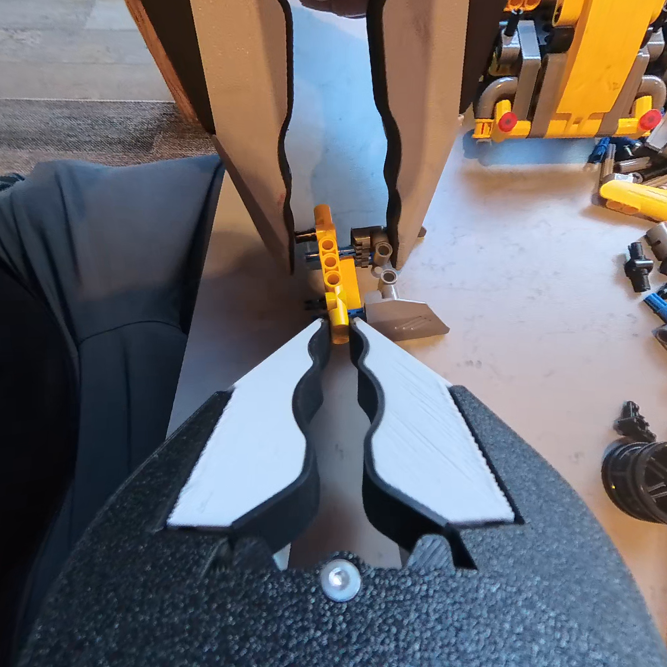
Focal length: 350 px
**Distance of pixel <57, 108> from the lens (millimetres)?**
1246 mm

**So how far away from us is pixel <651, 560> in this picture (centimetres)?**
12.5 cm

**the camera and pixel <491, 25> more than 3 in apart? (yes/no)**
Yes

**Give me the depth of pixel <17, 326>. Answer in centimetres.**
25.4 cm

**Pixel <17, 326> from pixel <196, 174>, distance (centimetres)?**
22.9 cm

